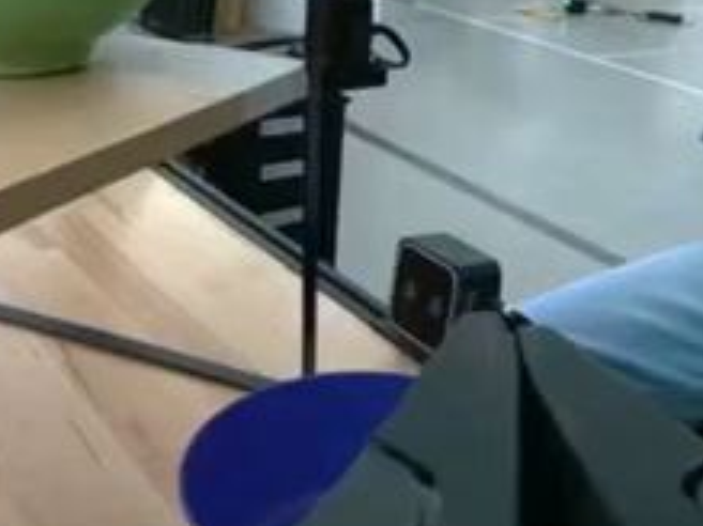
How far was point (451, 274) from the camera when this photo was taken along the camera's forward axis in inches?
23.06

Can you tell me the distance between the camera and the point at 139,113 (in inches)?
13.19

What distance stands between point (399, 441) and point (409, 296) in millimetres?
546

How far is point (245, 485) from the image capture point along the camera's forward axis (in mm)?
342

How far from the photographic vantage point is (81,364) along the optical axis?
50.1 cm

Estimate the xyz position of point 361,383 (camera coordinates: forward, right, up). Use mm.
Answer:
(356, 4, -40)

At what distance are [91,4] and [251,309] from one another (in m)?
0.237

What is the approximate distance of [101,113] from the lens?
334 millimetres

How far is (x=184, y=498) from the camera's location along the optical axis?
12.36 inches

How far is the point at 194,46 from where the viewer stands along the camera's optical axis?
426mm

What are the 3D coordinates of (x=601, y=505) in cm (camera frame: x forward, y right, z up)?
(7.0, 1.7, -1.6)

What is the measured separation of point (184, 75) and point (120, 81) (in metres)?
0.024

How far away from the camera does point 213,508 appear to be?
329mm

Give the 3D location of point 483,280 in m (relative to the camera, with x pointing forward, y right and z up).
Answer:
(0.591, 0.076, -0.009)

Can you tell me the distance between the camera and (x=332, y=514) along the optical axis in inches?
2.66
